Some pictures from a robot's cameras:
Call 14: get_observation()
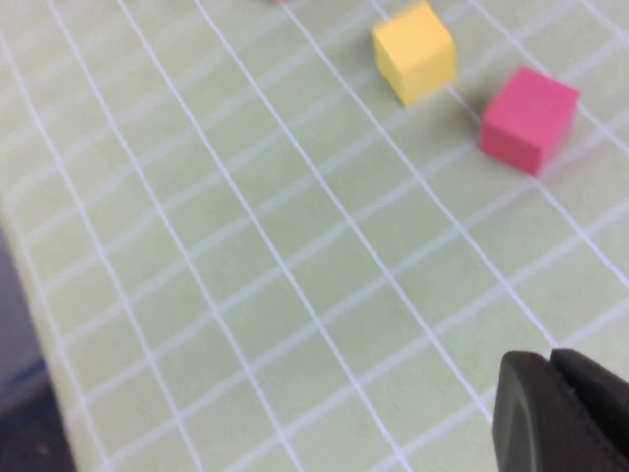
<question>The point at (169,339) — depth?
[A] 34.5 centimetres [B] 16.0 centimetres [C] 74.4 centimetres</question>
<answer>A</answer>
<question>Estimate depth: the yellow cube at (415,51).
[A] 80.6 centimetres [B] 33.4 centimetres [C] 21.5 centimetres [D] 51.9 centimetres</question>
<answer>B</answer>
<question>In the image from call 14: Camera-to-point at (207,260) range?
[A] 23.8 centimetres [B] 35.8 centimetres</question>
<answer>B</answer>
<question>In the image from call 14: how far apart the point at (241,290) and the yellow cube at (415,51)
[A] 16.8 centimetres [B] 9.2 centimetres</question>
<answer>A</answer>
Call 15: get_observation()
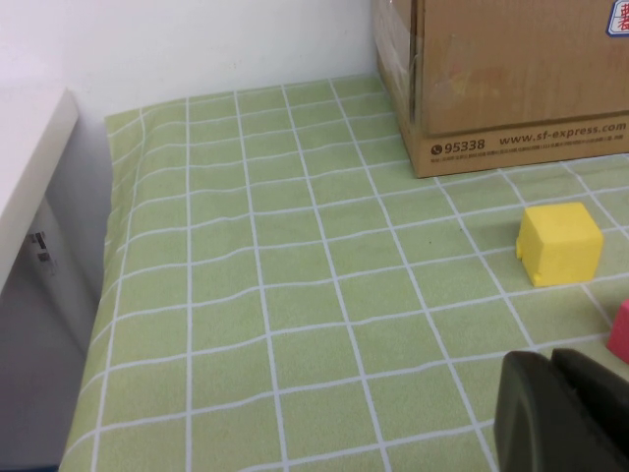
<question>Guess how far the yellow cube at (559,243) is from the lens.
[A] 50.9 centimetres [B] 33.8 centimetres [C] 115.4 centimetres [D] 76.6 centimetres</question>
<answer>B</answer>
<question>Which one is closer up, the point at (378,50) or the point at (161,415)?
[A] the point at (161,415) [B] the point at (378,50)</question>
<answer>A</answer>
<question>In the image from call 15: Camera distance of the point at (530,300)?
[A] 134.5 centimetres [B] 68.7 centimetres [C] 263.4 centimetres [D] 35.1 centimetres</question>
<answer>D</answer>
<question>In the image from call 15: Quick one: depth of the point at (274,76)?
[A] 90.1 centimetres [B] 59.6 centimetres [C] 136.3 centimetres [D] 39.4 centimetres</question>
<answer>B</answer>
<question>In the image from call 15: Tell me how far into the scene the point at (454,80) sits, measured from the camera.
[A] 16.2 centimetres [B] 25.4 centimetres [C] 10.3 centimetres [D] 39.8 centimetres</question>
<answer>D</answer>
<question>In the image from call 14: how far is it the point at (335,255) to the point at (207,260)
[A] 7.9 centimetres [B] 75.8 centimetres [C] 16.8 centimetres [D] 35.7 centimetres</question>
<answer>A</answer>
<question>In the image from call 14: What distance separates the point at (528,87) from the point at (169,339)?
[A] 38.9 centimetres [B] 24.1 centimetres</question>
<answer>B</answer>
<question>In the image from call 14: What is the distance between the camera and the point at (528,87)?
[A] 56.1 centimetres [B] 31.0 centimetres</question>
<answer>B</answer>
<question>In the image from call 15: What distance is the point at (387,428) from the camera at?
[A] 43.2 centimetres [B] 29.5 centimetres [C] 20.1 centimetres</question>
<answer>B</answer>
